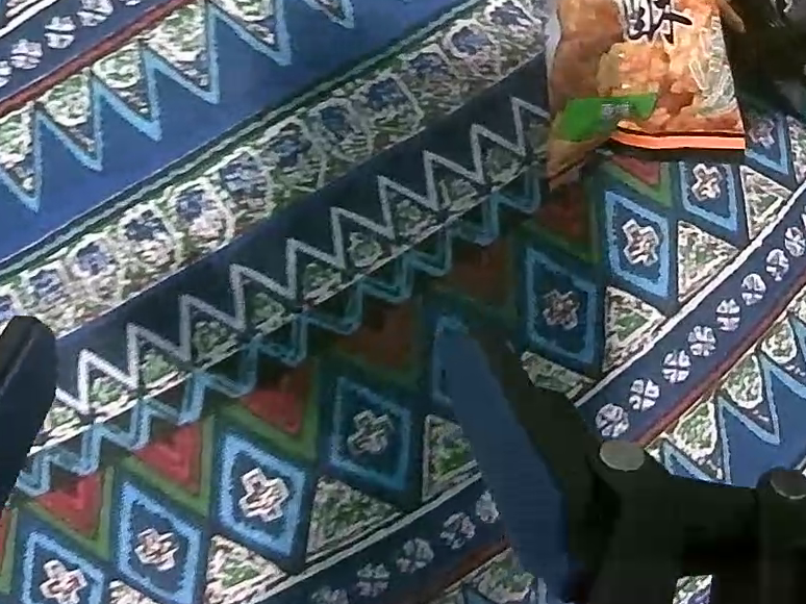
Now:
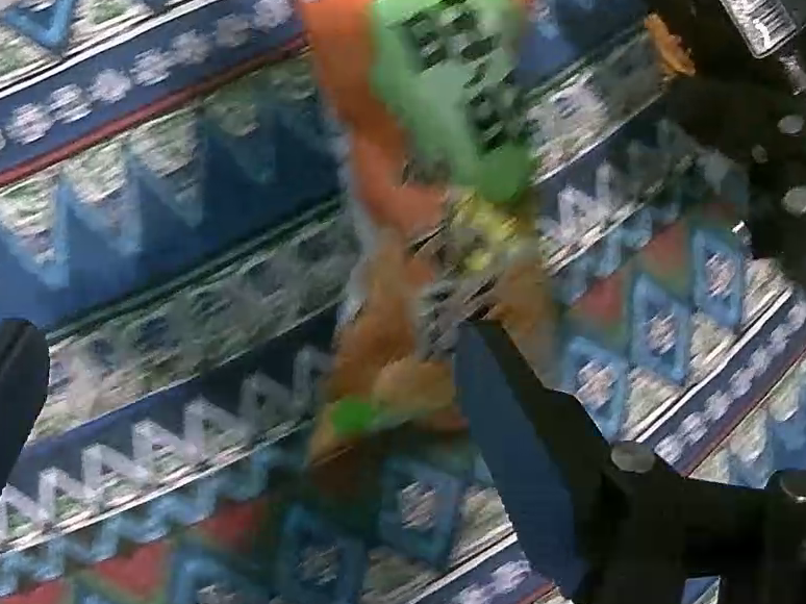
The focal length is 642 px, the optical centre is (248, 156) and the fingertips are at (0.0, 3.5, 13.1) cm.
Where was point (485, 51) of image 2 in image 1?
out of view
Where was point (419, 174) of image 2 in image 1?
out of view
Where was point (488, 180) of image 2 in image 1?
out of view
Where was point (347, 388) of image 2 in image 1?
[570, 93]
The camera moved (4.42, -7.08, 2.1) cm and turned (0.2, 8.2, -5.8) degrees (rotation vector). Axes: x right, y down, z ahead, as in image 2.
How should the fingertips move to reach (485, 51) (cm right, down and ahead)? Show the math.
Match in image 1: out of view, so can't triangulate
Estimated depth: about 14.4 cm
Right of the camera: about 5.7 cm
Down from the camera: about -2.5 cm
From the fingertips = (right, down, depth) - fingertips = (5.7, -2.5, 14.4) - (0.0, 3.5, 13.1) = (5.7, -6.0, 1.3) cm
Is that point where the fingertips would close? no
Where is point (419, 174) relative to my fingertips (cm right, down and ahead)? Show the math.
Match in image 1: out of view, so can't triangulate
Estimated depth: about 15.0 cm
Right of the camera = (x - centre x) * depth / focal length = (419 - 248) * 15.0 / 642 = 4.0 cm
Down from the camera = (y - centre y) * depth / focal length = (174 - 156) * 15.0 / 642 = 0.4 cm
From the fingertips = (right, down, depth) - fingertips = (4.0, 0.4, 15.0) - (0.0, 3.5, 13.1) = (4.0, -3.1, 1.9) cm
Is that point where the fingertips would close? no
